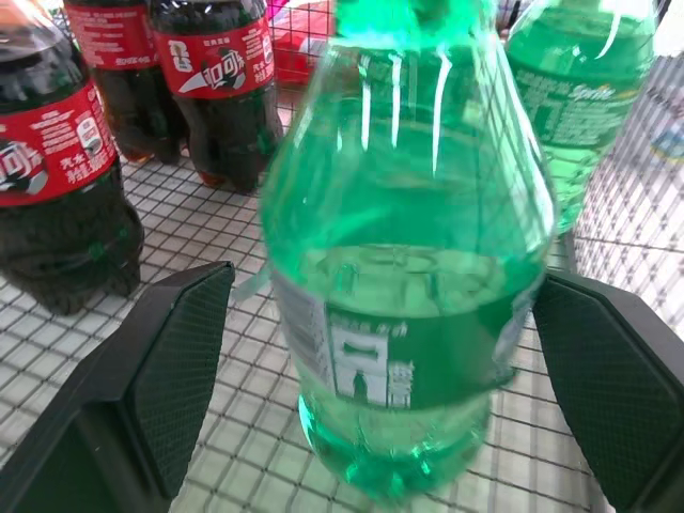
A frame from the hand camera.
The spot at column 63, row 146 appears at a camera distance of 16.5 cm.
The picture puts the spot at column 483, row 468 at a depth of 15.9 cm.
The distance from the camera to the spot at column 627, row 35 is 17.1 cm.
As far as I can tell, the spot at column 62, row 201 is 17.4 cm from the camera.
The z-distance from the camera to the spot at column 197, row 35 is 21.9 cm.
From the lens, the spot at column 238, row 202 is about 29.0 cm away.
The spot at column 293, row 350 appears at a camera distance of 10.4 cm.
